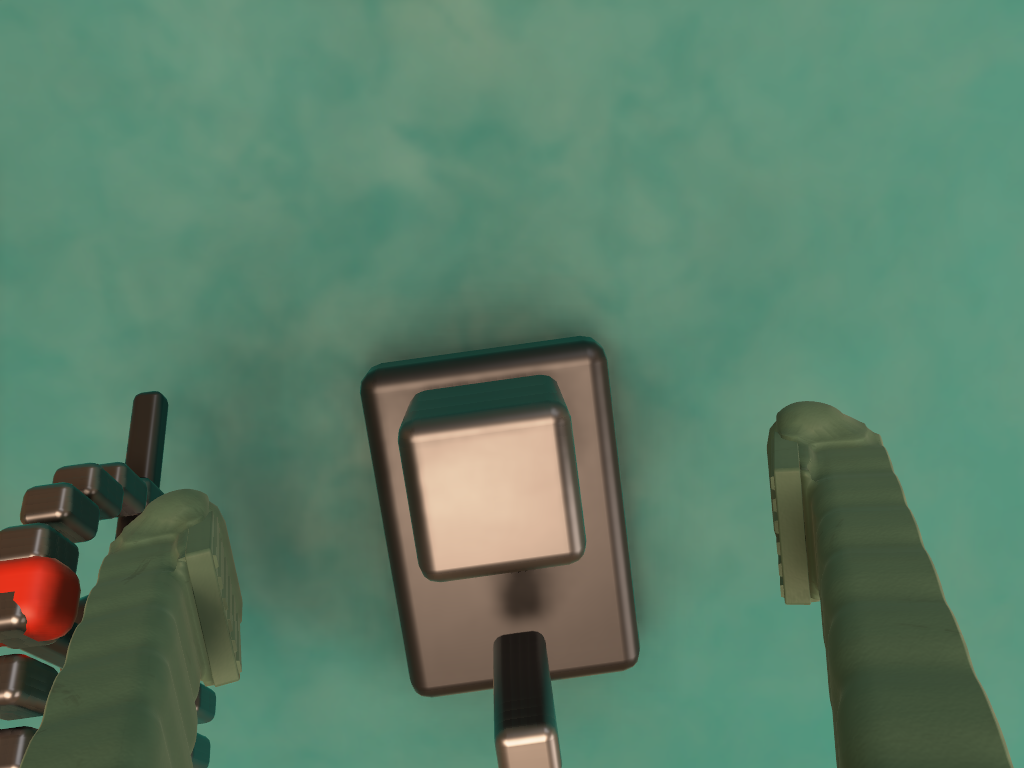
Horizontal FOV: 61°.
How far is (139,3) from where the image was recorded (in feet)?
0.987

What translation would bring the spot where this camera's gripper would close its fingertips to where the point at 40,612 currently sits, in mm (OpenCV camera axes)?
(-102, 15, -40)

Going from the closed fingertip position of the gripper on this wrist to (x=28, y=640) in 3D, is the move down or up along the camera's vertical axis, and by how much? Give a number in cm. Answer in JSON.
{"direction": "down", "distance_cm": 2.3}

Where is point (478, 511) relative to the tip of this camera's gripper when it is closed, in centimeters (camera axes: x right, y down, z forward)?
(-0.7, 0.1, 1.3)

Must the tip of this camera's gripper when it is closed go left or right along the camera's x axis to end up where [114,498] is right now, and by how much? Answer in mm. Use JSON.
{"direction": "left", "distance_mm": 107}

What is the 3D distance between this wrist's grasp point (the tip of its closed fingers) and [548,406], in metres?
0.034

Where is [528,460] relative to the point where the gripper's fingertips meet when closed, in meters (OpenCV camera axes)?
(0.008, -0.014, 0.011)

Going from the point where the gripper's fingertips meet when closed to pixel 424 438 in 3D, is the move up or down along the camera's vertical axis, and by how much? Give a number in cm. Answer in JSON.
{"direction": "up", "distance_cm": 2.0}

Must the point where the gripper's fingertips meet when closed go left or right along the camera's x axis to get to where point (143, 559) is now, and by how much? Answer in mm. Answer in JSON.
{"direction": "left", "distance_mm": 80}

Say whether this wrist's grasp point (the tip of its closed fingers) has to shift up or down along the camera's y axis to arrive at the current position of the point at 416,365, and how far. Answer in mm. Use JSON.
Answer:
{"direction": "up", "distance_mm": 42}

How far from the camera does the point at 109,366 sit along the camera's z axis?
12.81 inches

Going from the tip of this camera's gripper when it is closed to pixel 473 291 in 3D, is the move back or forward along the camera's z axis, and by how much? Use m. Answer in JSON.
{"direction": "forward", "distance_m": 0.093}

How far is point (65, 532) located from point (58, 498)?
0.010 m

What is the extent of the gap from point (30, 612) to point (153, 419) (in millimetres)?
96

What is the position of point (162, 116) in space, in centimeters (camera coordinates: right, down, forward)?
(-12.5, -9.6, 30.8)

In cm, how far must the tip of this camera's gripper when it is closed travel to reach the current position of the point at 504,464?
1.7

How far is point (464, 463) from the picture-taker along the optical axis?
0.241 meters

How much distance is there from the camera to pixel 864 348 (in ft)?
1.091

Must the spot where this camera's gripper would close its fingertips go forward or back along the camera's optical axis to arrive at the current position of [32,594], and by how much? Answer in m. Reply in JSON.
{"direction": "back", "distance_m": 0.039}
